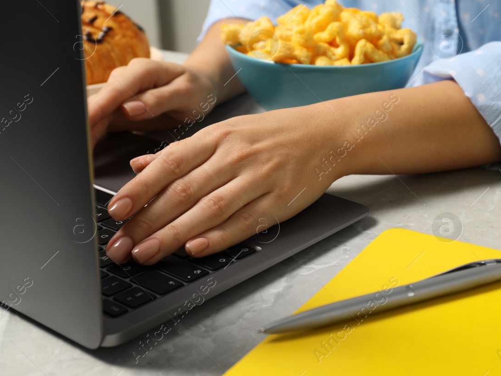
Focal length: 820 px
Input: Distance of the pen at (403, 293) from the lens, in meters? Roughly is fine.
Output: About 0.43 m
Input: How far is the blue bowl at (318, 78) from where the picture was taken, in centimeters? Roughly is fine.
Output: About 63 cm
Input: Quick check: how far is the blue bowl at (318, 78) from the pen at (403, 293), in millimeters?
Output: About 240 mm
